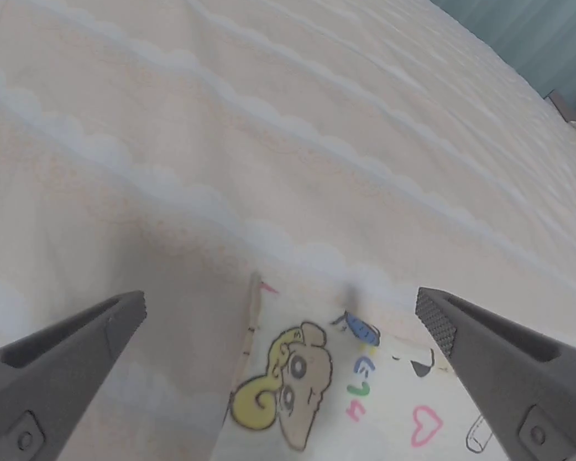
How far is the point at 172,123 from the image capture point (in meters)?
0.131

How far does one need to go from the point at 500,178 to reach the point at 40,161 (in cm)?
37.9

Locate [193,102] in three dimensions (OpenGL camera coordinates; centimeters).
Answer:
(-5.2, 6.8, -14.0)

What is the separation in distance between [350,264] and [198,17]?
202 millimetres

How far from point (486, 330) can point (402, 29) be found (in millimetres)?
450

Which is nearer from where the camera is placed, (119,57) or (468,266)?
(119,57)

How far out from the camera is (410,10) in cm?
44.4

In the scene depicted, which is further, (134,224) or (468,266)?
(468,266)

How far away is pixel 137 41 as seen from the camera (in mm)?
139

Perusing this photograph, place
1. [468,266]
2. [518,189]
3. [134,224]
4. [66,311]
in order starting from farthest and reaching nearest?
1. [518,189]
2. [468,266]
3. [134,224]
4. [66,311]

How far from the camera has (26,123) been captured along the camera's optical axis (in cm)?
9.7

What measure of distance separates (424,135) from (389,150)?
6.2cm

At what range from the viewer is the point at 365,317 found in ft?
0.446

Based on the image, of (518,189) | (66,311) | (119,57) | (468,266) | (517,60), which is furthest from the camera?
(517,60)

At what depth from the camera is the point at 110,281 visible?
0.098 metres

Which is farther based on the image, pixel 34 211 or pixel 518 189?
pixel 518 189

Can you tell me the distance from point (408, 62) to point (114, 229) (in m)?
0.347

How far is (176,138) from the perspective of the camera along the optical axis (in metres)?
0.129

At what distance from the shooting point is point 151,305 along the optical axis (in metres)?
0.102

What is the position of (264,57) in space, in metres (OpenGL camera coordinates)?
(-0.017, 0.124, -0.182)

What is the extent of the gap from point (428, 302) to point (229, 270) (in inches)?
2.97

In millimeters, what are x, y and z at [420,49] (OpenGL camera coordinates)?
(200, 252, -339)

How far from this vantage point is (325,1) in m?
0.274
